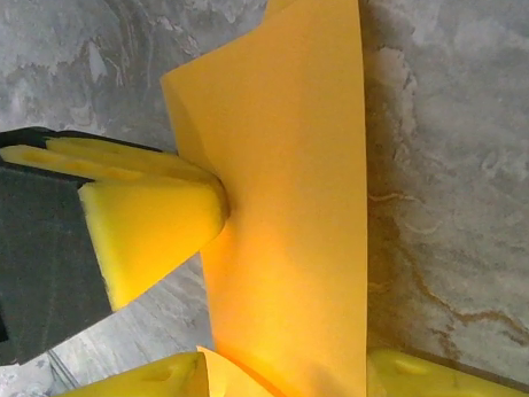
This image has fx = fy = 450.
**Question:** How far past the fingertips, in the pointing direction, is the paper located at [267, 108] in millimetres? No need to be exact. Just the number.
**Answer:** 44

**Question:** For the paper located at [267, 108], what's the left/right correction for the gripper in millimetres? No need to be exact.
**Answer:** left: 3

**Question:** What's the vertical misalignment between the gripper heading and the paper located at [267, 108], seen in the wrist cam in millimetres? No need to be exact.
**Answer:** up: 45

